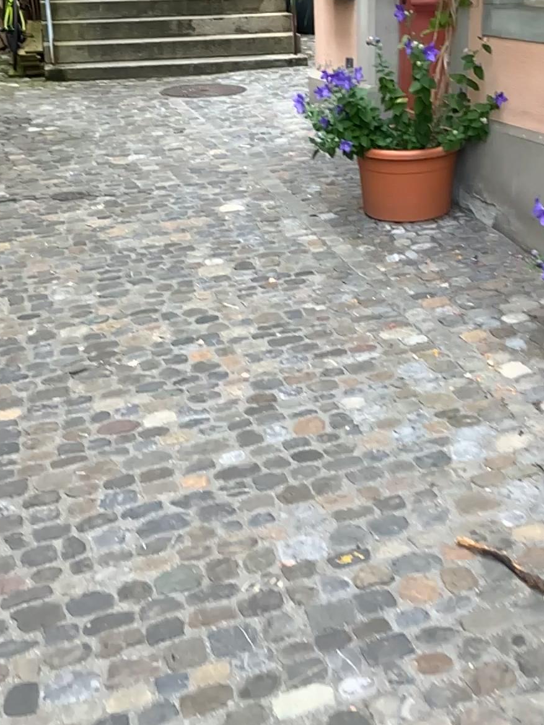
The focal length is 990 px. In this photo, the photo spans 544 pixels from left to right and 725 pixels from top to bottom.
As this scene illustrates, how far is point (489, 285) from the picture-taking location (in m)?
3.94

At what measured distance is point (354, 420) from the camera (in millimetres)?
3038

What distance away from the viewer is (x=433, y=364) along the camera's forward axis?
3.35 m

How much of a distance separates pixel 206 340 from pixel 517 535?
148 centimetres

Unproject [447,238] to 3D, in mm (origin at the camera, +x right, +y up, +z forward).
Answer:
(793, 559, 4425)

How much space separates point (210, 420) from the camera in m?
3.08

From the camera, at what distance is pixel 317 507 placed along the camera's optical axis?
2.64 meters

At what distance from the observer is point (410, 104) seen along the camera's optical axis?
4478 mm

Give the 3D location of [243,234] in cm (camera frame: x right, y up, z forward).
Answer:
(-13, 60, 457)

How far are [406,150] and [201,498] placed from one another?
90.6 inches

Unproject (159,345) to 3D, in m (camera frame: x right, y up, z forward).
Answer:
(-0.40, 0.06, 3.56)

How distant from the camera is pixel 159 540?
2.55m

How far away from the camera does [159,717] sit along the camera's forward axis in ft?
6.67

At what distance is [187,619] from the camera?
229 cm
